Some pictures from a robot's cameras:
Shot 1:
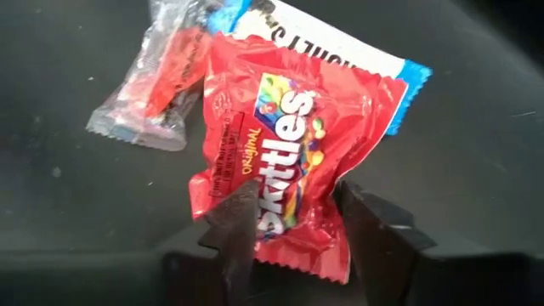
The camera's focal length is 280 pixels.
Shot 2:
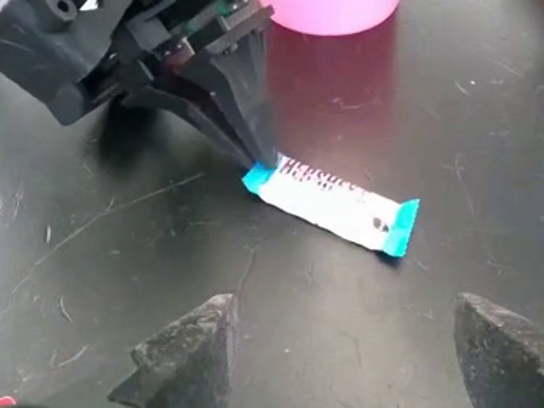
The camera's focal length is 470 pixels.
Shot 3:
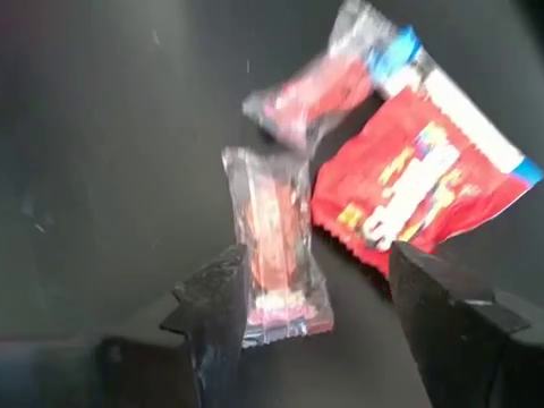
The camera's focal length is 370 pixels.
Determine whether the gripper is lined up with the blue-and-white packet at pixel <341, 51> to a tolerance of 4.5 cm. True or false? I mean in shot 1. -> False
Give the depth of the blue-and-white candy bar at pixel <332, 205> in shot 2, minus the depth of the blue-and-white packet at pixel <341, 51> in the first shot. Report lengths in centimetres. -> 15.2
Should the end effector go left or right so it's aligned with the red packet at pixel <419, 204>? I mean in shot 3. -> right
